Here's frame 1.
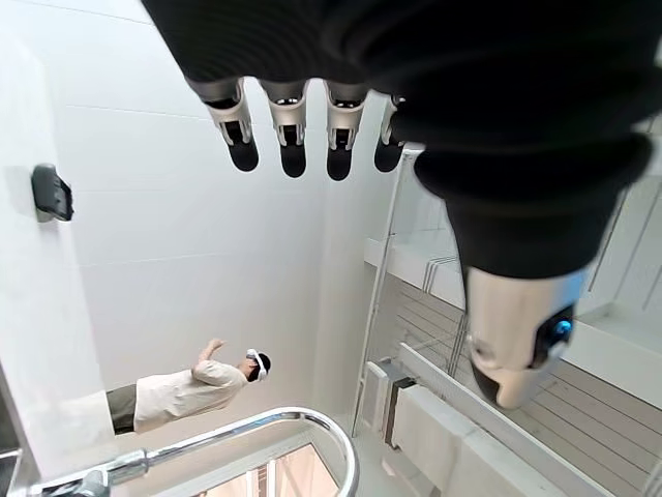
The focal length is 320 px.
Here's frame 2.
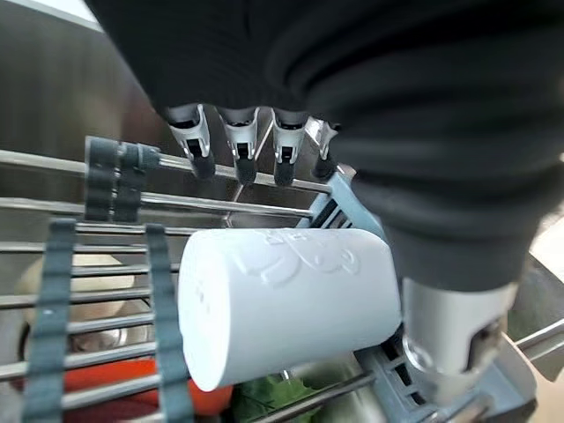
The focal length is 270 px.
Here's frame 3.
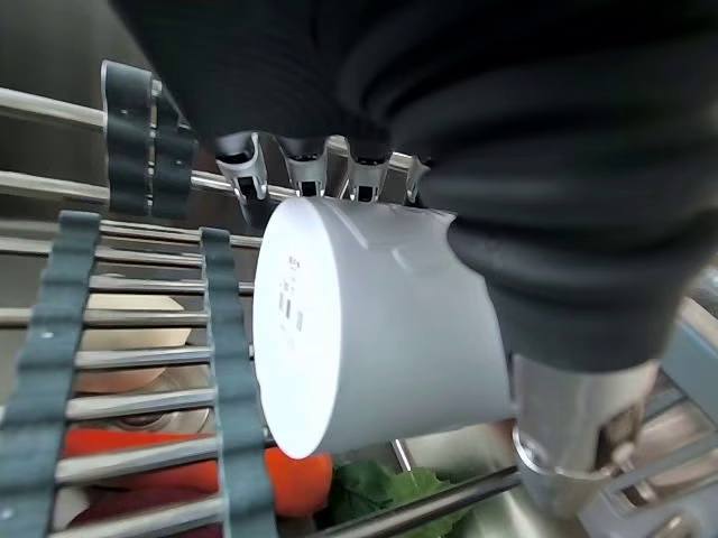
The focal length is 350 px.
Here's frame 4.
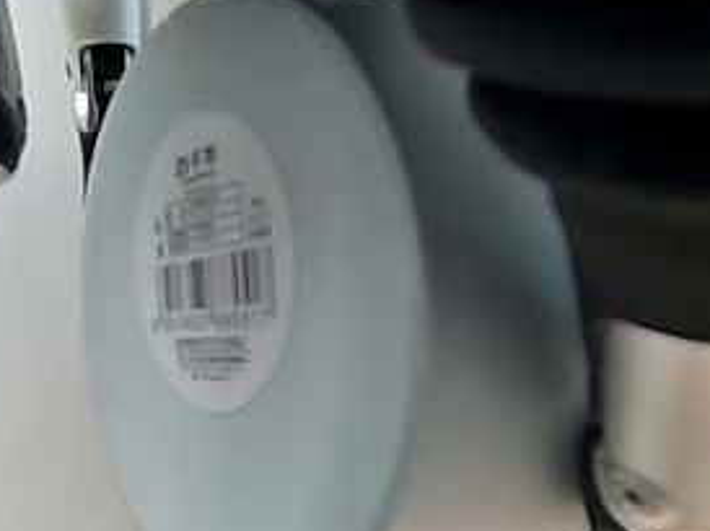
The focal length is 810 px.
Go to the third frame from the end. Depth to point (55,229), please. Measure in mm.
175 millimeters.
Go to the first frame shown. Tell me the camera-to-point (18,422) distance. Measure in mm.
426 millimeters.
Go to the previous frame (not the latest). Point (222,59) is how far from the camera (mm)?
63 millimeters.
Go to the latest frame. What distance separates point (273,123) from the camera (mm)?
96 millimeters.
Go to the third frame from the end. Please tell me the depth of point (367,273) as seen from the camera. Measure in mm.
148 millimeters.
